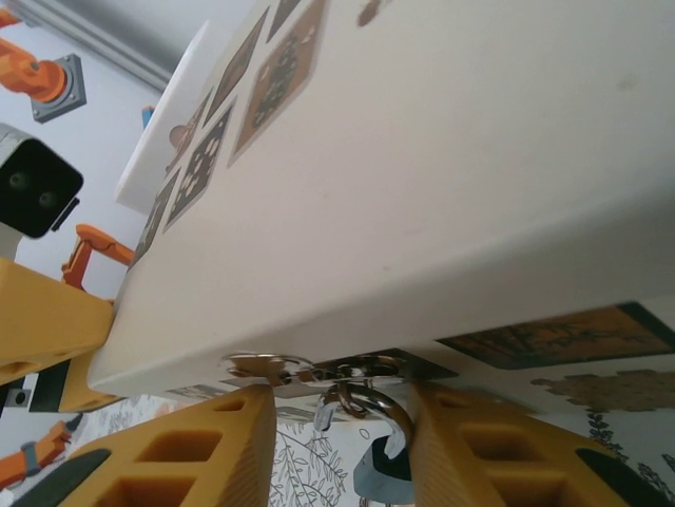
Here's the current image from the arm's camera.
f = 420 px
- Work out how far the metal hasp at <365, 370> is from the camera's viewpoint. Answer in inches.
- 3.4 inches
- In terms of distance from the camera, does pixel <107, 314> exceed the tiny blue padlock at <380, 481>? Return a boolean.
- true
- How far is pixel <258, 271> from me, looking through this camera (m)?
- 0.070 metres
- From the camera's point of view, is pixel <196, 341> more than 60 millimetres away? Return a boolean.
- true
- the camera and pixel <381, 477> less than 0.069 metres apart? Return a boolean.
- false
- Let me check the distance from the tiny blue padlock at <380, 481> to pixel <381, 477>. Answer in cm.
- 0.2 centimetres
